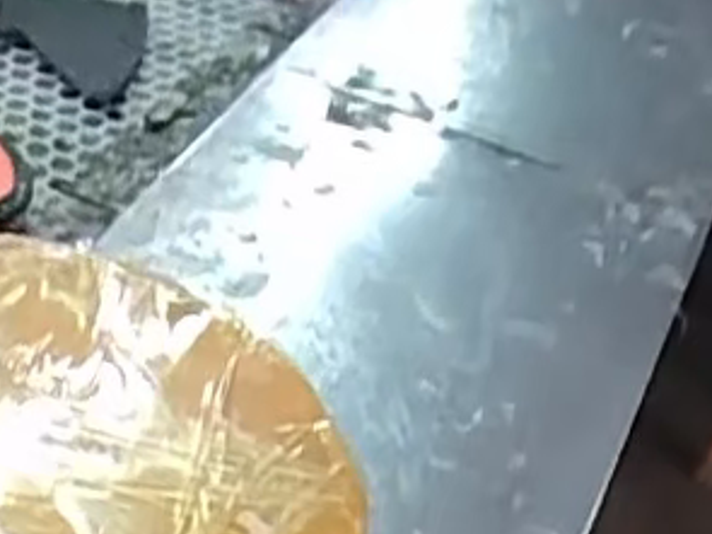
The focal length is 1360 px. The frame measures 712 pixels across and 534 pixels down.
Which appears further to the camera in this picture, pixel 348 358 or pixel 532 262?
pixel 532 262

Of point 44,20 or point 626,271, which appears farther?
point 44,20

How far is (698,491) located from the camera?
1609 mm

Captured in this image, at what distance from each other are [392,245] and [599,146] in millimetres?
145

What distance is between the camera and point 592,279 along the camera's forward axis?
63.3 centimetres

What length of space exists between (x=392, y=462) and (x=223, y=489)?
121 mm

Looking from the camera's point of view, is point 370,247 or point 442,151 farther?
point 442,151

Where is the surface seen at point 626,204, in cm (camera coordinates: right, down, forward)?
(13.0, -3.0, 67.4)

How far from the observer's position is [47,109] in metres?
0.676

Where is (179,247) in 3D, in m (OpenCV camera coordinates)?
(-0.076, -0.008, 0.581)

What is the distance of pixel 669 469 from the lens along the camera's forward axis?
5.209ft

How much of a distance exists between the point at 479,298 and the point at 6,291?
0.226 m

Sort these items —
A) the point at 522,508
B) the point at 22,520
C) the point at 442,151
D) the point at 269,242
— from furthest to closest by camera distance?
the point at 442,151, the point at 269,242, the point at 522,508, the point at 22,520

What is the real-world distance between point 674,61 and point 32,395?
20.16 inches

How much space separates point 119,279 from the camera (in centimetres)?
45.8

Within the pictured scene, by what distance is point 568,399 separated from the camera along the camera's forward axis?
0.574 m

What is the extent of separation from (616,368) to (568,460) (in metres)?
0.076

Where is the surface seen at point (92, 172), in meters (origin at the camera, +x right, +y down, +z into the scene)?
(-0.128, -0.046, 0.659)

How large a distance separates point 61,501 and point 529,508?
19.6 cm

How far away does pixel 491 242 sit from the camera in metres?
0.626

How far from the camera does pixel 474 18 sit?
2.553 feet

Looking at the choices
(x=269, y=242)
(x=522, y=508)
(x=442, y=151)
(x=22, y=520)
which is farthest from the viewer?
(x=442, y=151)

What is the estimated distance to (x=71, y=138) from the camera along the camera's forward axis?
2.184 ft
